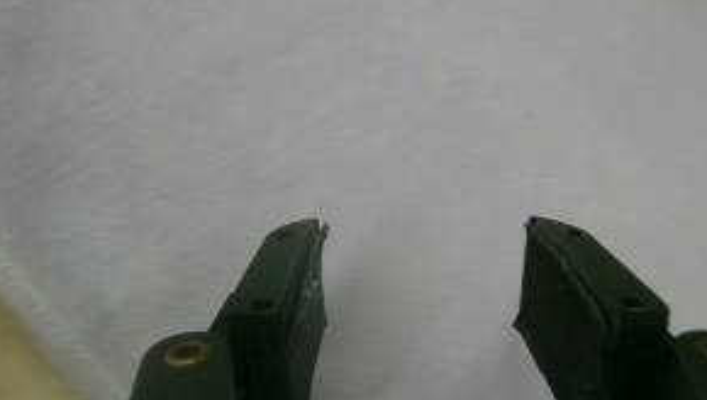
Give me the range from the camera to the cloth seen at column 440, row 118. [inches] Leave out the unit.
7.7
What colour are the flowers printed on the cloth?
No flowers; the cloth is plain.
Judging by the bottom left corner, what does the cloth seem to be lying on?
The cloth seems to be lying on a yellowish-tan surface.
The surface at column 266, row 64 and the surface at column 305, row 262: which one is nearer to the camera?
surface at column 305, row 262
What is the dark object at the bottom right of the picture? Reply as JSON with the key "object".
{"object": "gripper finger"}
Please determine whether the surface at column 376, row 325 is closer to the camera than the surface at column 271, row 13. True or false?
true
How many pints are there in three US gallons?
There are 24 US pints in three US gallons.
